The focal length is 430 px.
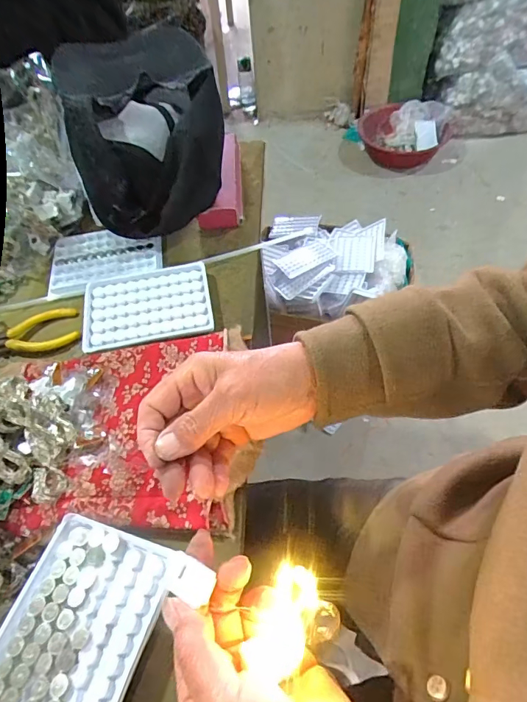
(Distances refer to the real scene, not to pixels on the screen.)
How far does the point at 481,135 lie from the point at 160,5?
1.31 meters

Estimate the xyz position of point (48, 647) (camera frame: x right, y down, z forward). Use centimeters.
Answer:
(-13.4, 18.6, 26.8)

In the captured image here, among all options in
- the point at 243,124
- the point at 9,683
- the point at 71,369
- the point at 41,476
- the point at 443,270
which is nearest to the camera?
the point at 9,683

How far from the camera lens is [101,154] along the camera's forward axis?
0.44 metres

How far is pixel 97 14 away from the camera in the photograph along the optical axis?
2.286ft

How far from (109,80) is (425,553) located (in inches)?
23.13

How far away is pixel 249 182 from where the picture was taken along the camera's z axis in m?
0.57

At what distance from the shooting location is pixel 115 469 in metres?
0.34

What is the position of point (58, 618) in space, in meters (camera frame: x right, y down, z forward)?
(-0.133, 0.173, 0.277)

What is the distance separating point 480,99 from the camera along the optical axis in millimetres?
1604

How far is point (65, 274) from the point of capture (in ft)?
1.58

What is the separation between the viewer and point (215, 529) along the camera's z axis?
0.32 metres

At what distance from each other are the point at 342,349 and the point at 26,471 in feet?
0.85

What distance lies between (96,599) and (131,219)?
36.0 centimetres

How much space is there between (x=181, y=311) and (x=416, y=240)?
1.24 m

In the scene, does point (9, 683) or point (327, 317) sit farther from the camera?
point (327, 317)

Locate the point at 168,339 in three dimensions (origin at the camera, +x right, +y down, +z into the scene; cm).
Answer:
(-9.2, -1.1, 41.1)

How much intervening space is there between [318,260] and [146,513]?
76.6 cm

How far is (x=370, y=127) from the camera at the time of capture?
1.71 meters

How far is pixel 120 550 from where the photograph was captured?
30.5 cm

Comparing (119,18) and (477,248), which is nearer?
(119,18)

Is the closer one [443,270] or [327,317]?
[327,317]

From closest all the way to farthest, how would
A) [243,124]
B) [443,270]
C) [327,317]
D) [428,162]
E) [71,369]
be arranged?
[71,369] → [327,317] → [443,270] → [428,162] → [243,124]
